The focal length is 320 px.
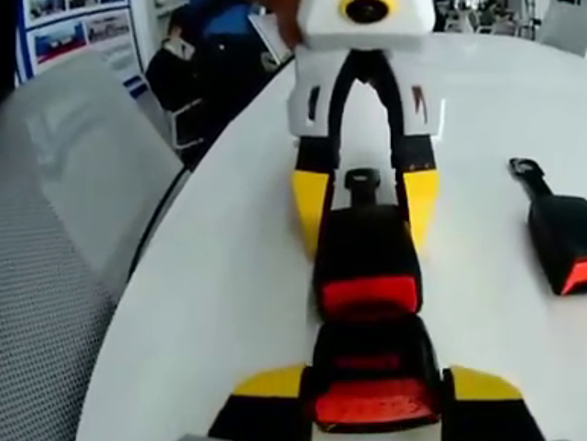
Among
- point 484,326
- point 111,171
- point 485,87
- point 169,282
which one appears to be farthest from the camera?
point 485,87

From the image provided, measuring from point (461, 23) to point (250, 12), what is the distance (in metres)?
5.40

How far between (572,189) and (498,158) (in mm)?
77

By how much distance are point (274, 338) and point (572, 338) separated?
0.15 metres

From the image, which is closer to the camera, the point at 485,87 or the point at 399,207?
the point at 399,207

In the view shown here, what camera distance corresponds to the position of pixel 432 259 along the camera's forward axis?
0.17 m

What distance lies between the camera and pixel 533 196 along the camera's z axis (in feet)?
0.62

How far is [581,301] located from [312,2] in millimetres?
216

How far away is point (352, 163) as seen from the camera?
288mm

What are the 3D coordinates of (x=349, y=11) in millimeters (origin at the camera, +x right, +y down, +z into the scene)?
(22, -107, 137)

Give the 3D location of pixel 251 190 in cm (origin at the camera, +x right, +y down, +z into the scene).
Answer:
(-3.8, -2.6, 28.5)

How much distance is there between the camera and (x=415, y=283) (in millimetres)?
130

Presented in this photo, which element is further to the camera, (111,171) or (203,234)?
(111,171)

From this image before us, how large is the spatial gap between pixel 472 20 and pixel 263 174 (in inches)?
240.44

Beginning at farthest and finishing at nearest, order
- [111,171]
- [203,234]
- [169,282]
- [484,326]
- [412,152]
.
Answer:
[111,171]
[203,234]
[169,282]
[412,152]
[484,326]

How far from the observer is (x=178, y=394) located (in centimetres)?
14.1

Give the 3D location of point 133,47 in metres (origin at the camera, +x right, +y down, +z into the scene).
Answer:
(-1.149, -1.125, 1.736)

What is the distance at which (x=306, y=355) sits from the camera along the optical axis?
14.5cm

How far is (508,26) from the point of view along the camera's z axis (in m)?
3.92

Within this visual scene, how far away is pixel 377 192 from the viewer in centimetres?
24.0

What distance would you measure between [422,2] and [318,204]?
0.416 feet

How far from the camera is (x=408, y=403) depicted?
3.65 inches

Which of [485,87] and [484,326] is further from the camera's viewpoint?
[485,87]
